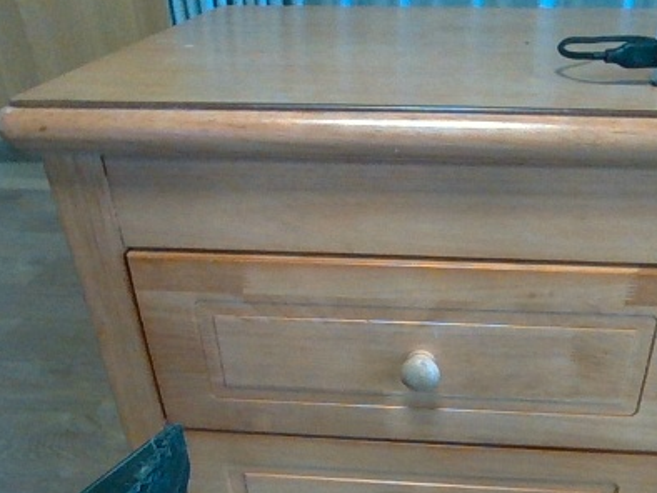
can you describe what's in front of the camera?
a light brown wooden chest of drawers with a round knob fills most of the view. a black cable or strap-like item lies on top at the right, and there's blue-green pleated material behind it. a dark pointed piece, probably part of the gripper, pokes in at the bottom left.
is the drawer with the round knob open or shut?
it's shut
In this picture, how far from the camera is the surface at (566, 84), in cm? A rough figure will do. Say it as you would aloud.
thirty-nine centimetres
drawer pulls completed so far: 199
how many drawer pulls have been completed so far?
199 drawer pulls
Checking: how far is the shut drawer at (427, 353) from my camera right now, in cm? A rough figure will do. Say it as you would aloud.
forty-two centimetres
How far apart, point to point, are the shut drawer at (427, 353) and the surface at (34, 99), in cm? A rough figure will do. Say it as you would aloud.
twenty-seven centimetres
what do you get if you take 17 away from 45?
45 minus 17 is 28.
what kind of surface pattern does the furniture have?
wood grain
